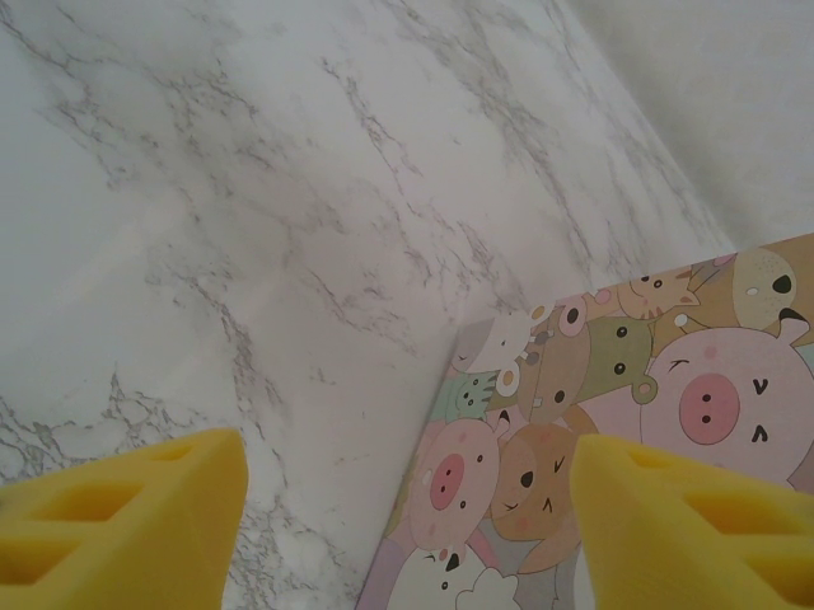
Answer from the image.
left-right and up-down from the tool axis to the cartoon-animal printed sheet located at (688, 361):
right: 10 centimeters, down: 4 centimeters
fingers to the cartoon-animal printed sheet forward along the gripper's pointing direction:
8 centimeters
